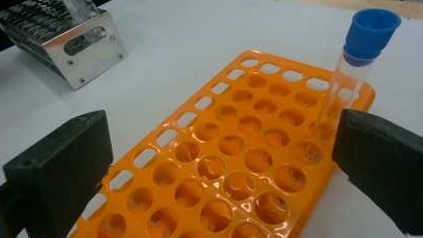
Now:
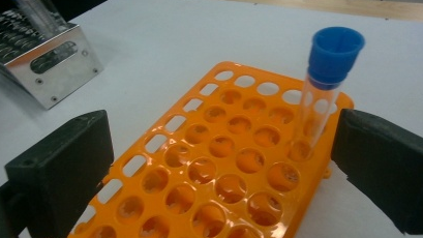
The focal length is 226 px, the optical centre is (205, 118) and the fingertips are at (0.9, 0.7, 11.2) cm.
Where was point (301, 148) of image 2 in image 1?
[323, 130]
